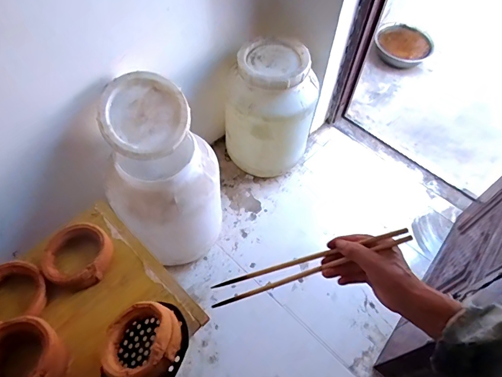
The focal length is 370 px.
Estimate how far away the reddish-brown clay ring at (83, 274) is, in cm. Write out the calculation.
Opposite edges: (41, 257), (112, 257)
True size ≈ 19.0 cm
Size in the image = 112 - 41 = 71 px
Depth = focal length * true size / size in the image = 370 * 19.0 / 71 = 99.0 cm
